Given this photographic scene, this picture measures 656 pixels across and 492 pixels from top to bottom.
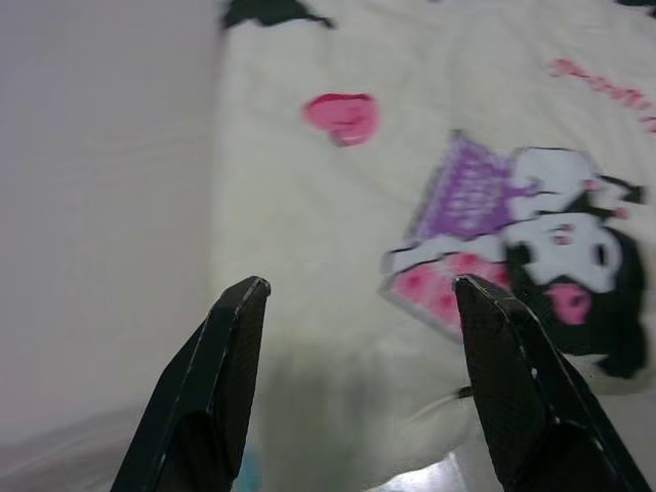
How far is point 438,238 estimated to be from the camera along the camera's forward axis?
0.342m

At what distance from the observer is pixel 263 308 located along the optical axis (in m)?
0.113

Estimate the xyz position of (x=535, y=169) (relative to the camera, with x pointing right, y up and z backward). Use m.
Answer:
(0.178, 0.067, -0.375)

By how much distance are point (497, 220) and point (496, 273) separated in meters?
0.047

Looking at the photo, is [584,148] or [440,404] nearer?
[440,404]

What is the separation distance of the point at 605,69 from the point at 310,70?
0.309 m

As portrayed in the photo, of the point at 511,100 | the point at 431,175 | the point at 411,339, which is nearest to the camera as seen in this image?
the point at 411,339

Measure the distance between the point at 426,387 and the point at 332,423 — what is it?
3.06 inches

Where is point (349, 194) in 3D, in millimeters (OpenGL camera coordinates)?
(13, 44, -364)

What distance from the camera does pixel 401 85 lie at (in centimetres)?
43.2

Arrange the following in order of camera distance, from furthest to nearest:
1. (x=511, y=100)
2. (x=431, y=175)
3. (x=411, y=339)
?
1. (x=511, y=100)
2. (x=431, y=175)
3. (x=411, y=339)

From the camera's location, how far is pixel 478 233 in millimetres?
344

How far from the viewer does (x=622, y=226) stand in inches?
13.99

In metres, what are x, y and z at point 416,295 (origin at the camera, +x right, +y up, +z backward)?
(0.063, -0.039, -0.327)

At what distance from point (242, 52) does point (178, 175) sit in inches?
5.88

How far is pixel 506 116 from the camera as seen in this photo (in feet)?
1.338

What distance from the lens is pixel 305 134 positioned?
398 millimetres

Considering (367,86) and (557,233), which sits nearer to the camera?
(557,233)

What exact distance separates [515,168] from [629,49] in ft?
0.737

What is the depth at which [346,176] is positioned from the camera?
37.3 centimetres

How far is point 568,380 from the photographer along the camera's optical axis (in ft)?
0.232

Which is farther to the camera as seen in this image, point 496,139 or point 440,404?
point 496,139

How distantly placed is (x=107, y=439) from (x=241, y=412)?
36.3cm
